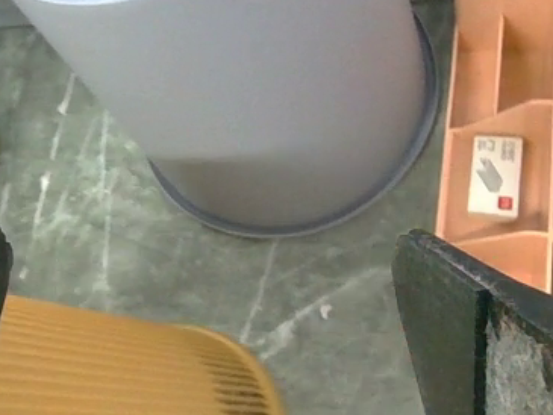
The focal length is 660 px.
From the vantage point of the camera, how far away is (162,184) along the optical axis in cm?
52.9

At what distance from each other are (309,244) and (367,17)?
0.632ft

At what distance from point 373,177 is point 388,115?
5.5 centimetres

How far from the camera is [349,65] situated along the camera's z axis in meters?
0.362

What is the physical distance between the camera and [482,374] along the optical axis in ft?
0.338

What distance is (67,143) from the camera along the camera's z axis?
57.7cm

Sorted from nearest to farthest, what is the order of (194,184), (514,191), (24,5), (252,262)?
1. (24,5)
2. (514,191)
3. (194,184)
4. (252,262)

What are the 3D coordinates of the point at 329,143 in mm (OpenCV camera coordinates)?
(32, -40, 407)

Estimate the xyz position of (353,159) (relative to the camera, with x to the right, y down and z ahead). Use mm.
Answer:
(50, -32, 439)

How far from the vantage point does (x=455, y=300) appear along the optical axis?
114mm

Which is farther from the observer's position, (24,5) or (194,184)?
(194,184)

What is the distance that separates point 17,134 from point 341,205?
12.45 inches

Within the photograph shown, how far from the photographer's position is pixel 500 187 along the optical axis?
0.428 m

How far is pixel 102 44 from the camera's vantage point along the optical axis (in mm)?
294

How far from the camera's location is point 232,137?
37.2 cm

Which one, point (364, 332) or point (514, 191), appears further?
point (364, 332)

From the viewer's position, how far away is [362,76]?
0.380 m

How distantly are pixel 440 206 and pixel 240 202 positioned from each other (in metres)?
0.135

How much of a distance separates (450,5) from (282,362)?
308 millimetres

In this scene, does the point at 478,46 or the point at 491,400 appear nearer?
the point at 491,400

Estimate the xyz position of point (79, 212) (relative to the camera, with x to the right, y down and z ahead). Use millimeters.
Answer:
(-169, 4, 552)

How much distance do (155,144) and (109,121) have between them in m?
0.189

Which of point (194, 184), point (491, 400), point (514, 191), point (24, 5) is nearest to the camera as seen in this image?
point (491, 400)
